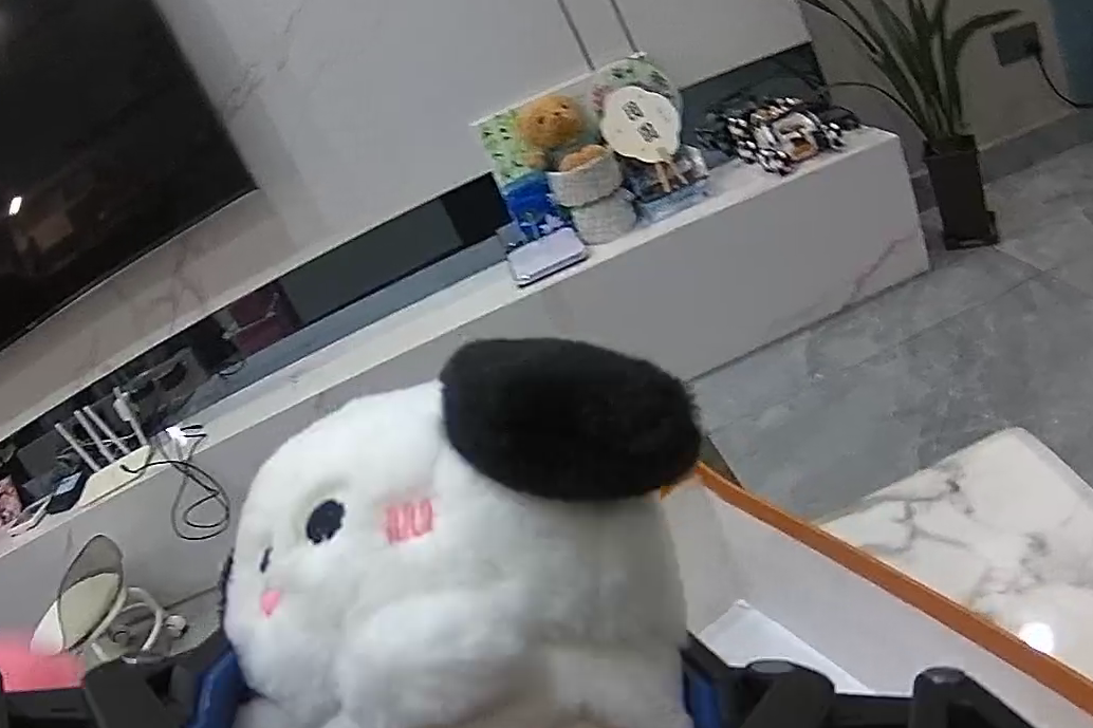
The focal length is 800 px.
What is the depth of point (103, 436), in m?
1.747
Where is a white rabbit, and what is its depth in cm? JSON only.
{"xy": [465, 572], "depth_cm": 9.4}
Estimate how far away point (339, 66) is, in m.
1.482
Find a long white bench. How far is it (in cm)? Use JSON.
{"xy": [740, 254], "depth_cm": 142.8}
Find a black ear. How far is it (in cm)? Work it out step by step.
Position in the image: (570, 411)
Edges: (570, 340), (570, 502)
Apparent span = 502 − 340 = 162 px
True span ≈ 2.0 cm
Distance = focal length × true span / apparent span = 800 × 2.0 / 162 = 9.9 cm
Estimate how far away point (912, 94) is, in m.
1.340
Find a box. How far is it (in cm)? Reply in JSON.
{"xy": [950, 624], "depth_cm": 28.0}
